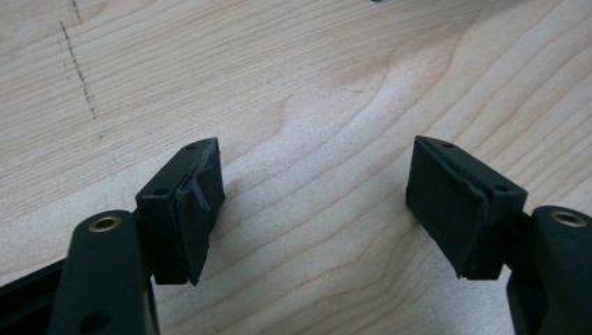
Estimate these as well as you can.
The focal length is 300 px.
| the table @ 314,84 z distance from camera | 12.9 cm |
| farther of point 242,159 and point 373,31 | point 373,31 |
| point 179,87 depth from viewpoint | 12.8 cm |
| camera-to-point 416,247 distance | 9.9 cm |
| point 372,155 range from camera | 11.4 cm |
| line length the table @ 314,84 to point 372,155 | 4.0 cm |
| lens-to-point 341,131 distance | 11.8 cm |
